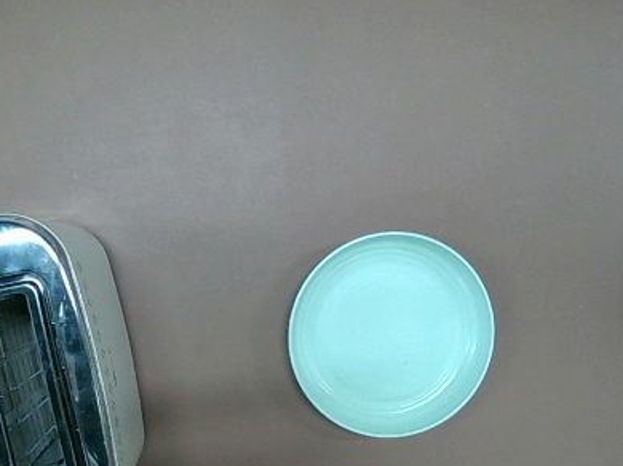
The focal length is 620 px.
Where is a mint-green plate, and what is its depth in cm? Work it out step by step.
Position in the image: (390, 319)
Edges: (289, 334), (494, 334)
Span in pixels = 494 − 289 = 205 px
True span ≈ 19.8 cm
Distance from the camera = focal length × true span ÷ span in pixels = 620 × 19.8 ÷ 205 = 59.9 cm
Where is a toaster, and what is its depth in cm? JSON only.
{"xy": [18, 288], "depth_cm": 41.6}
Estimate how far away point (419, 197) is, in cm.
60.0
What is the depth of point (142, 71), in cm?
58.2
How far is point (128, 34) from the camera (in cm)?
57.8
